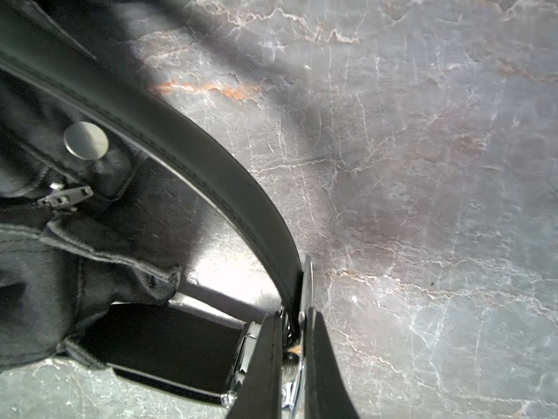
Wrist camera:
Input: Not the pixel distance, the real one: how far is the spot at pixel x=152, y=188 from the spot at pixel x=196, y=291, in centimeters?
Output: 6.9 centimeters
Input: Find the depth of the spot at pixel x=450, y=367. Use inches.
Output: 5.7 inches
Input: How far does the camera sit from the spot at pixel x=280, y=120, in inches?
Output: 5.6 inches
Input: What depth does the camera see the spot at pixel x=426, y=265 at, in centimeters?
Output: 13.9 centimeters
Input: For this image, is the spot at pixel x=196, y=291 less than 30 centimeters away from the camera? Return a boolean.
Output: True
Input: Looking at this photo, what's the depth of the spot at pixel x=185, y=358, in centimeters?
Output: 13.8 centimeters
